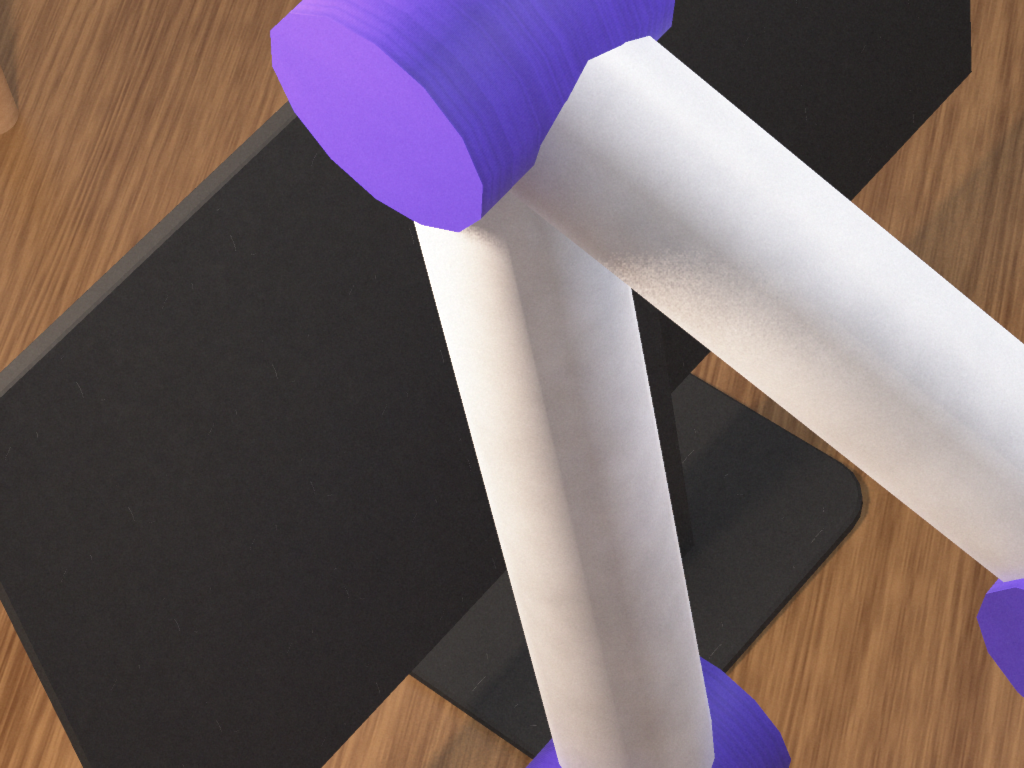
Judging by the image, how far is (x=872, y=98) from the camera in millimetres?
1545

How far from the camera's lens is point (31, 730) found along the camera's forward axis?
1.57m

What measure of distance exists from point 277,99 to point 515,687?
42.4 centimetres

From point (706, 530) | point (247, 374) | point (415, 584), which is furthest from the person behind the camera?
point (706, 530)

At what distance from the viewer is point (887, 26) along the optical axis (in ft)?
4.99

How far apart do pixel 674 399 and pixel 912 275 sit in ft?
2.21

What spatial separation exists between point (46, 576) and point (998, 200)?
2.238ft

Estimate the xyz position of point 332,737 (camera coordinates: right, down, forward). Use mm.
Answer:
(-81, 159, 1427)

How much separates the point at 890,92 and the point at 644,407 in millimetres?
538

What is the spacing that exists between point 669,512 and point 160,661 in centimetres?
26.2

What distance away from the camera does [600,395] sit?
103.0cm

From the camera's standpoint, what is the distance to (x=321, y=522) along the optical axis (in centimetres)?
132.6

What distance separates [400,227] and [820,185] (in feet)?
1.13

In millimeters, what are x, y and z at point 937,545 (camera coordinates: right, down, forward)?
(210, 80, 1563)

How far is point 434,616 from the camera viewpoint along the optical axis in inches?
57.00

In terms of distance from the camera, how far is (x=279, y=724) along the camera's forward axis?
1.38 metres

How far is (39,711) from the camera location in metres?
1.57

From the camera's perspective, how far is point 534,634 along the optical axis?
1.16 metres

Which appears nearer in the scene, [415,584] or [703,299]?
[703,299]

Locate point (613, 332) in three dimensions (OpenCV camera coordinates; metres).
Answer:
(0.033, -0.016, 1.014)

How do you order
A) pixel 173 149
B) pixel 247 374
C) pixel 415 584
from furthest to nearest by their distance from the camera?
pixel 173 149
pixel 415 584
pixel 247 374

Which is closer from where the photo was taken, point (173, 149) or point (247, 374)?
point (247, 374)

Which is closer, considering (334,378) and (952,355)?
(952,355)
